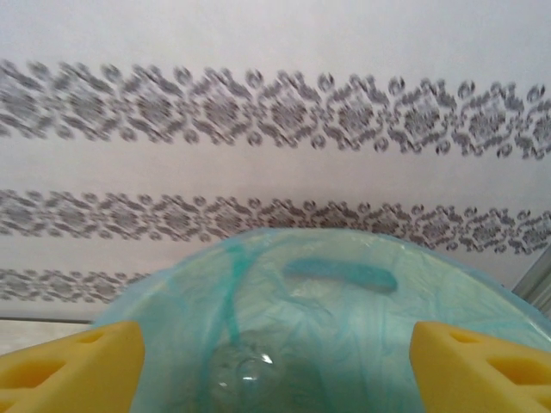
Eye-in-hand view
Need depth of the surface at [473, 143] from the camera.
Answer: Approx. 31.7 centimeters.
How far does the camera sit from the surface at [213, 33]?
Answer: Approx. 26.0 centimeters.
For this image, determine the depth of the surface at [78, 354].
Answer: Approx. 7.1 centimeters.
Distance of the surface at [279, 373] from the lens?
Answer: Approx. 26.1 centimeters.
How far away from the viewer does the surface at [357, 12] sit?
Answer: Approx. 24.9 centimeters.
